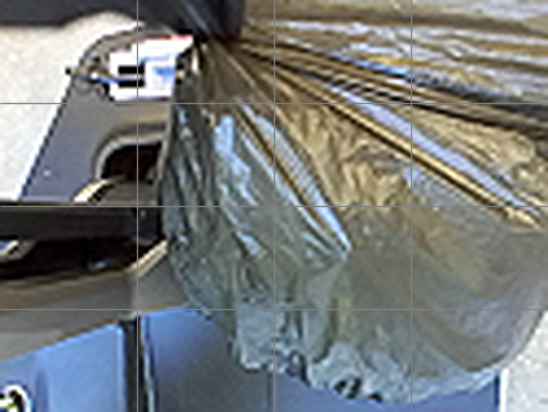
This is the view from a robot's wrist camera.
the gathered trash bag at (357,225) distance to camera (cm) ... 14
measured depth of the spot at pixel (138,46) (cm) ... 46
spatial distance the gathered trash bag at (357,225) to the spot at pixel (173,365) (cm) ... 46
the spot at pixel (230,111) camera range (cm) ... 13
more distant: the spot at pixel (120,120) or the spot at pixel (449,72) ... spot at pixel (120,120)
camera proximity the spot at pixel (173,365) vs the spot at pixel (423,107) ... spot at pixel (423,107)
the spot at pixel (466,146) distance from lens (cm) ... 13
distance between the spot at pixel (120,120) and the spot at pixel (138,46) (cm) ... 9
